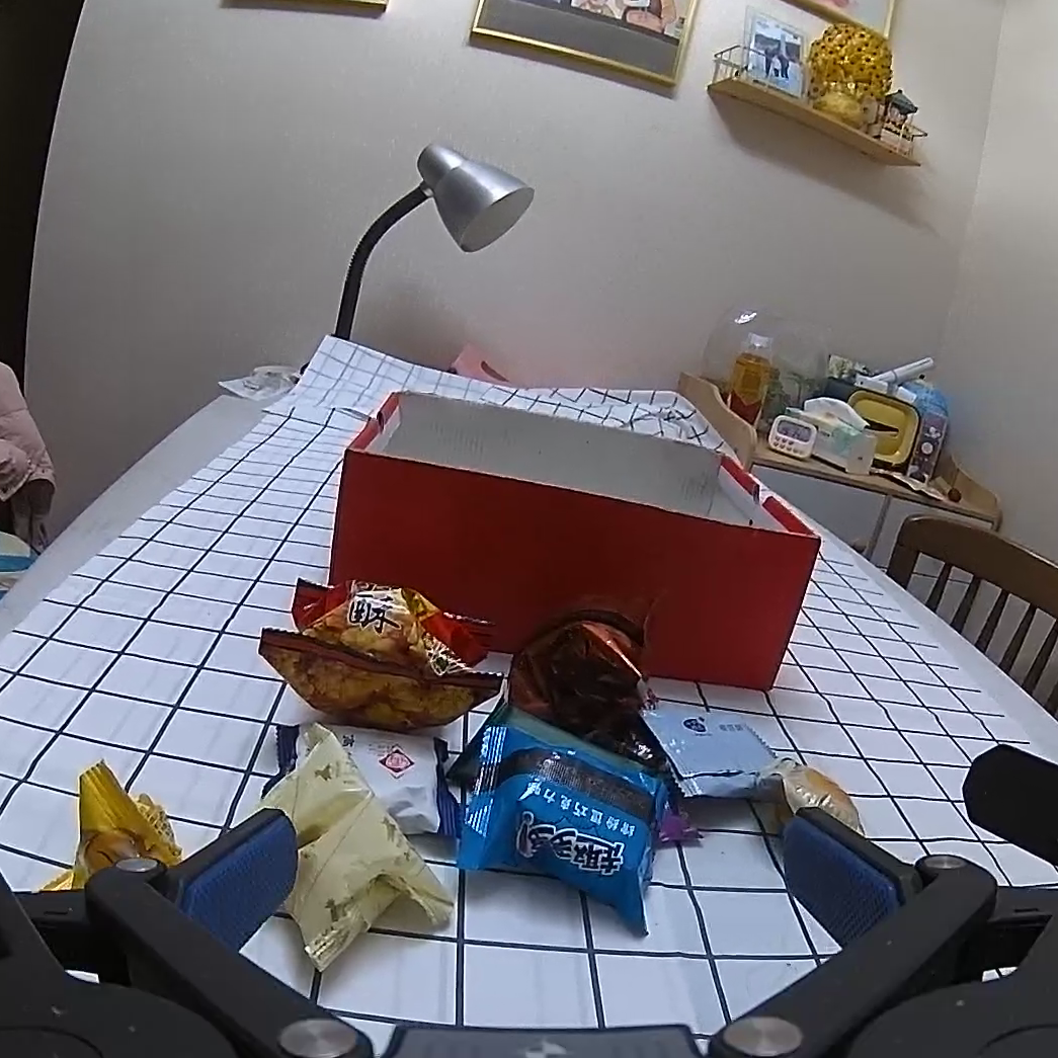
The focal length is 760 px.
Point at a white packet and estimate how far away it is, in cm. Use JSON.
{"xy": [399, 776], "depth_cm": 29.4}
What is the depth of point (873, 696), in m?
0.497
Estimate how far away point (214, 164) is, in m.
1.030
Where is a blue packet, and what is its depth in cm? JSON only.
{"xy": [561, 826], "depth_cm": 26.5}
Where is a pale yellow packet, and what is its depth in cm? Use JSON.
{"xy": [353, 851], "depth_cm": 22.8}
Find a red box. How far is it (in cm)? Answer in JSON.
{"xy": [571, 568], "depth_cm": 41.5}
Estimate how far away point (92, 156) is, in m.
0.962
